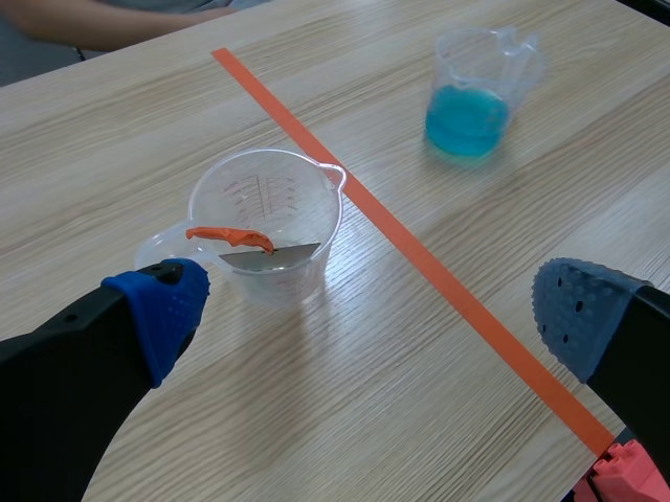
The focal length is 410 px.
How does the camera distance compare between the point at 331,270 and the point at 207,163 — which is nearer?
the point at 331,270

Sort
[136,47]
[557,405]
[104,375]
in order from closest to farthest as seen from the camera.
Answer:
[104,375] < [557,405] < [136,47]

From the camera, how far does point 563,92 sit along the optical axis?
0.467 m

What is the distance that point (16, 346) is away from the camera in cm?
6.2

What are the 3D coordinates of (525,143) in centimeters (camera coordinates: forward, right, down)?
(41.9, 19.1, -11.9)

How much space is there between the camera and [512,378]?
0.292m

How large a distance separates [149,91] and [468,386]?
0.425 metres

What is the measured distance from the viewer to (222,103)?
0.430 metres

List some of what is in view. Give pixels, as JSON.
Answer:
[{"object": "handle", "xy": [228, 237]}]

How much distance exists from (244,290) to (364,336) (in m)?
0.094

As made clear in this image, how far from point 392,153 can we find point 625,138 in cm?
25.4

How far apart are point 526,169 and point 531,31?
256 mm

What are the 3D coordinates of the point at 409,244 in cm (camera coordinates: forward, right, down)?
(34.7, 6.0, -1.3)

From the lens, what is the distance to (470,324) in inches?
12.28

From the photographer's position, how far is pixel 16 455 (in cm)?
6.1

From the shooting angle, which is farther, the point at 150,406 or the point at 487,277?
the point at 487,277

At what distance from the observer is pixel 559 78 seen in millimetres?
480

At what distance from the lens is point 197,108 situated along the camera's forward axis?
42.4 cm
